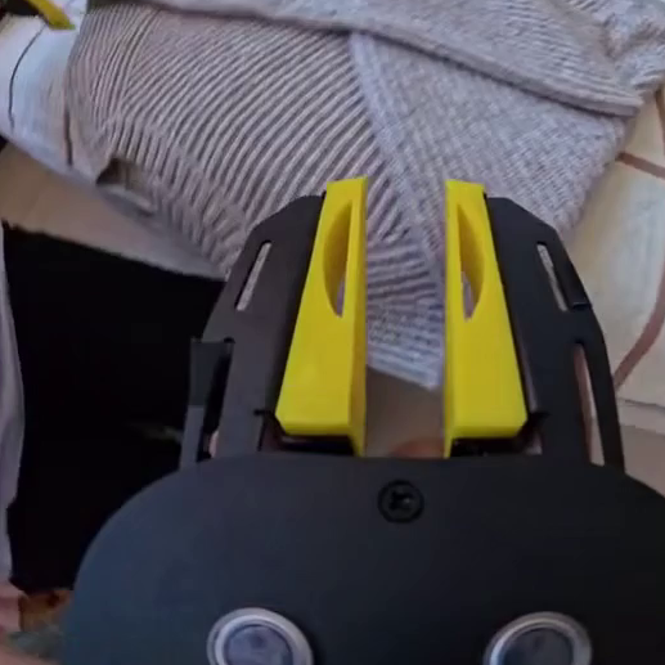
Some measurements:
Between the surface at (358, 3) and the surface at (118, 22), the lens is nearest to the surface at (358, 3).
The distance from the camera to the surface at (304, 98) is 218 millimeters.
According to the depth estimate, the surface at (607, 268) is 185 millimeters from the camera.
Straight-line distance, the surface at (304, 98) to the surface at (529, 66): 164 millimeters.
